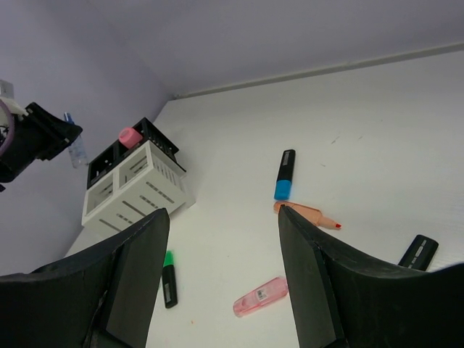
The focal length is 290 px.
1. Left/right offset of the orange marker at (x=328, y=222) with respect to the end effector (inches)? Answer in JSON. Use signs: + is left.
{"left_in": -5.6}
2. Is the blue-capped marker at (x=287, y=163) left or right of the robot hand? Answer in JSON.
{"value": "right"}
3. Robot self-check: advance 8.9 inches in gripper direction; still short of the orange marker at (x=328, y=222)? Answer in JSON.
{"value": false}
